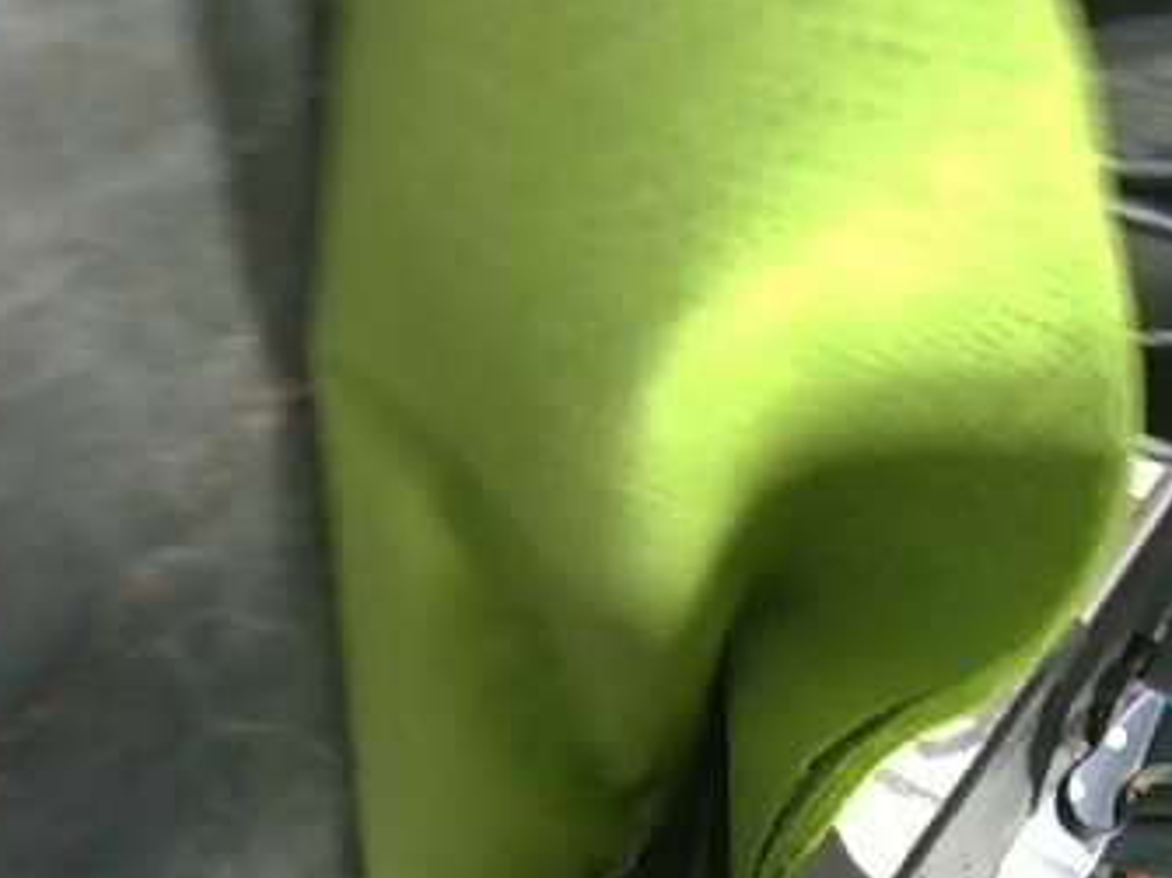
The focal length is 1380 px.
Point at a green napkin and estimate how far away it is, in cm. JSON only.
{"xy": [722, 313], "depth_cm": 8.3}
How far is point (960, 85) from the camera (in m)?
0.073
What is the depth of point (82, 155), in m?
0.070
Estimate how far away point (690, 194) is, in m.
0.077
